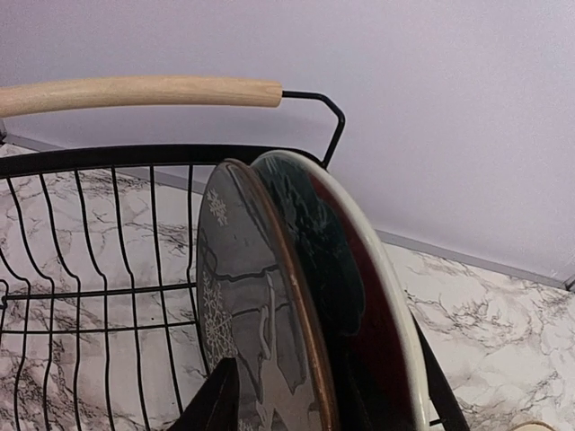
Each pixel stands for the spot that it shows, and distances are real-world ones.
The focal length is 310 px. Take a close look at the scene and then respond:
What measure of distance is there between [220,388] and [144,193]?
0.34m

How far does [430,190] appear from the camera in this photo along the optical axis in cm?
37.1

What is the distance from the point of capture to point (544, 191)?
1.095 ft

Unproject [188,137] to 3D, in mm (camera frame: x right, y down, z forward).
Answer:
(-114, -93, 364)

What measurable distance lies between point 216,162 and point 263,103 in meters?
0.05

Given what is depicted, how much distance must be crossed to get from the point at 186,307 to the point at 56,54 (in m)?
0.36

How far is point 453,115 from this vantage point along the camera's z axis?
0.970 feet

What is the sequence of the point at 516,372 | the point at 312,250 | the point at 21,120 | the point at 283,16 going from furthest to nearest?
the point at 21,120 → the point at 516,372 → the point at 283,16 → the point at 312,250

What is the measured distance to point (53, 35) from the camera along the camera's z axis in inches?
10.92

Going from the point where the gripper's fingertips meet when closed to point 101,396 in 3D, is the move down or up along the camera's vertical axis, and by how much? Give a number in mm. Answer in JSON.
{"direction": "down", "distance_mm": 100}

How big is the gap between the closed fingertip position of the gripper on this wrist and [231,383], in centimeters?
2.0

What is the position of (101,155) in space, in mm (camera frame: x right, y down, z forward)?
(-112, -36, 169)

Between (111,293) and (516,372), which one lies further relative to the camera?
(516,372)

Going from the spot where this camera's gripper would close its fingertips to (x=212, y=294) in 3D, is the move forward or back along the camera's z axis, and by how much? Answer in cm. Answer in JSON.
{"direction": "forward", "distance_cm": 11.6}

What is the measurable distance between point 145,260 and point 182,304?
6.5cm

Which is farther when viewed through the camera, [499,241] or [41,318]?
[499,241]

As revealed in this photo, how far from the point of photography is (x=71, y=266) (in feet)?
0.88

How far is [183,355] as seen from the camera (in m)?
0.24

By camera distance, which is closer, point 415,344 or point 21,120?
point 415,344

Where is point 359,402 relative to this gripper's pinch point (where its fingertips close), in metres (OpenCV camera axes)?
(0.017, -0.004, -0.029)

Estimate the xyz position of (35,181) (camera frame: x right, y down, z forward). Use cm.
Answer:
(-33.4, -4.3, 32.9)

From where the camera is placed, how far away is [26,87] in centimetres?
12.5

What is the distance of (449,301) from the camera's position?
350 mm

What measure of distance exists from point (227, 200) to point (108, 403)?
0.20 meters

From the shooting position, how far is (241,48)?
284 millimetres

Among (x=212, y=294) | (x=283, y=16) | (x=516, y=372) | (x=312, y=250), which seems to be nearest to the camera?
(x=312, y=250)

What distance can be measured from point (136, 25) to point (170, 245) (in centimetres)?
24.9
